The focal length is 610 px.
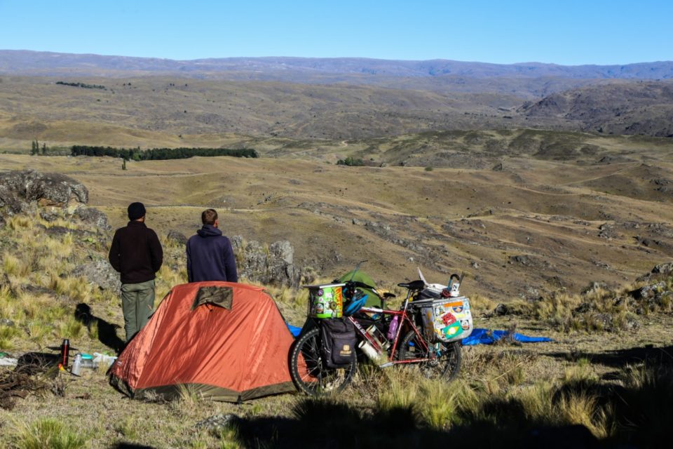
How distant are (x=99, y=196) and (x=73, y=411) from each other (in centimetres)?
3678

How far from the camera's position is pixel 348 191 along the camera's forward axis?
179 ft

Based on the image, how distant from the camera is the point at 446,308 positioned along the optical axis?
737 cm

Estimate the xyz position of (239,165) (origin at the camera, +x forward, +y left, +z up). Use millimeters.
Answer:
(67188, 10759, 6564)

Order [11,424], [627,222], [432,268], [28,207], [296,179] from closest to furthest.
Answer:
[11,424] < [28,207] < [432,268] < [627,222] < [296,179]

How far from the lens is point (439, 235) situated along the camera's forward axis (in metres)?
36.8

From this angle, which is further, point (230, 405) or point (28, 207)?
point (28, 207)

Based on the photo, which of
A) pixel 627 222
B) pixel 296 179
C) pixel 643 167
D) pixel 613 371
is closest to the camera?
pixel 613 371

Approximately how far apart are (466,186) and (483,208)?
220 inches

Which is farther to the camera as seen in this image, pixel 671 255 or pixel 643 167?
pixel 643 167

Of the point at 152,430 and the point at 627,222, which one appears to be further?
the point at 627,222

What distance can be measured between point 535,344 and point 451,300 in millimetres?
4136

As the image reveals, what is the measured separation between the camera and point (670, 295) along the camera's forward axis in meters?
13.0

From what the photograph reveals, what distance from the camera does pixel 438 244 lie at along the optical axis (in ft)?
112

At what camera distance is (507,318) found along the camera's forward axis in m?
14.2

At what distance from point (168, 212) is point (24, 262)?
60.2 feet

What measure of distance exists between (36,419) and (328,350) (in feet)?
9.72

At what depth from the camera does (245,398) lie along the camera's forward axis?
688 cm

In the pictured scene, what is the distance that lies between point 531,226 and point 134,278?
38.2 meters

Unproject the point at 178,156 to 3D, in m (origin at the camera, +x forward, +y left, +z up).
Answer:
(78.88, 20.57, 8.89)

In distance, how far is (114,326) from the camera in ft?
35.0

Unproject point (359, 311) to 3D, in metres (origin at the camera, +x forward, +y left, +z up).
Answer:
(7.44, -0.29, -1.06)

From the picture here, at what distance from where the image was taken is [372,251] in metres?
28.9
